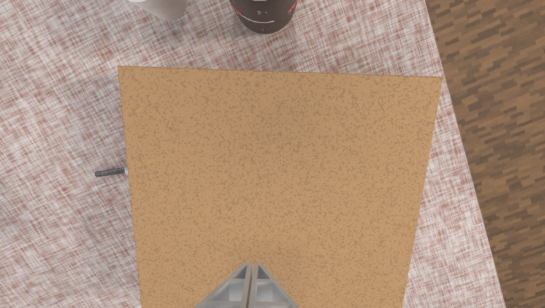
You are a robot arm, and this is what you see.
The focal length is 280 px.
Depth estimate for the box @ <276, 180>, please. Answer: 0.213m
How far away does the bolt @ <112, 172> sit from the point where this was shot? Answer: 0.278m
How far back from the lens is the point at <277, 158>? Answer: 0.208m
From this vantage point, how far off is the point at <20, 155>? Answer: 0.282m
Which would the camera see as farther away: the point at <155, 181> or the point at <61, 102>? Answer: the point at <61, 102>
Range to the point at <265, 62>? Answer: 0.259m
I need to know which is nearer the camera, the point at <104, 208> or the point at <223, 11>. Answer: the point at <223, 11>
